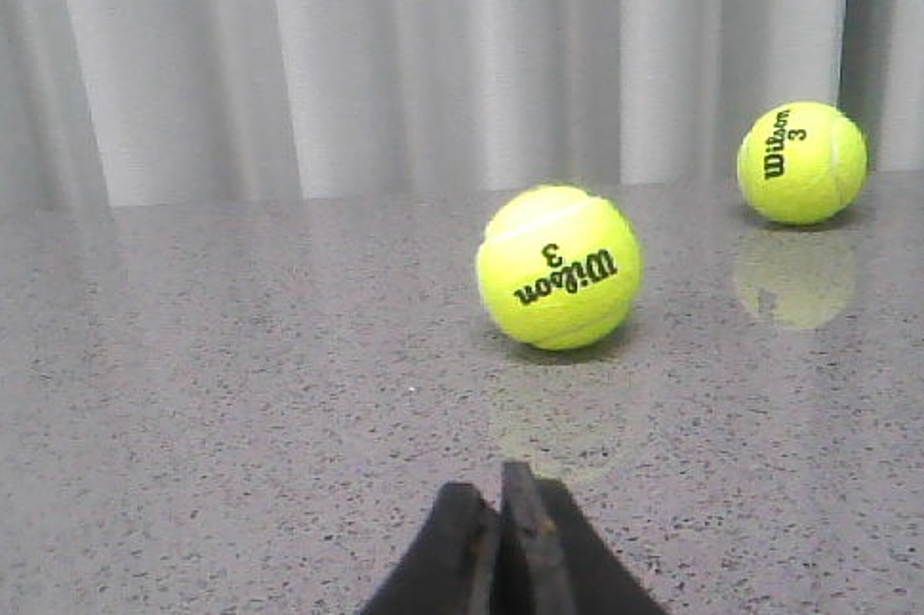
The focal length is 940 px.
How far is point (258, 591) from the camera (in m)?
0.258
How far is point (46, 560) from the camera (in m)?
0.279
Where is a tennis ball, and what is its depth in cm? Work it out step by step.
Position in the image: (557, 263)
Opposite edges: (527, 344), (588, 194)
Size in pixels = sqrt((588 - 527)^2 + (344 - 194)^2) = 162 px
True size: about 6.5 cm
Depth = focal length * true size / size in pixels = 940 * 6.5 / 162 = 37.7 cm
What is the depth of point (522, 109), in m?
0.633
